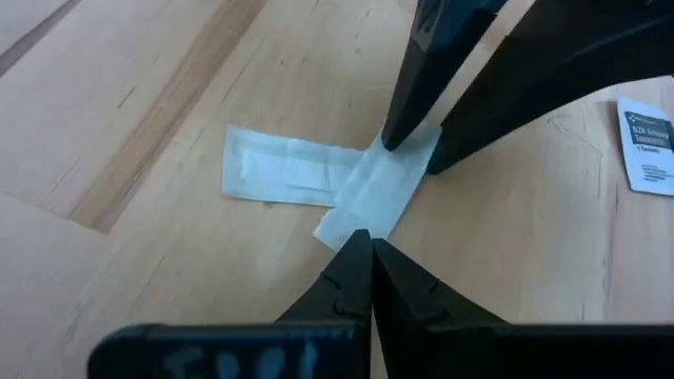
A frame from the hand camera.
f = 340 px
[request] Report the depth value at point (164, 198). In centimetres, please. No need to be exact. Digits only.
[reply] 9
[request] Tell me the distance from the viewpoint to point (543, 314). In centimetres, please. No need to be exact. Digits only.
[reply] 13
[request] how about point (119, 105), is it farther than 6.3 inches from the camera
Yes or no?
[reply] No
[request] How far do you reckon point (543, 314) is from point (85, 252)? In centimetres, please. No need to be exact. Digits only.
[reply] 15
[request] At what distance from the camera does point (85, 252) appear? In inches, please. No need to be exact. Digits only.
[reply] 3
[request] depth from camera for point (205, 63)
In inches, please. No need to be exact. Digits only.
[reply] 4
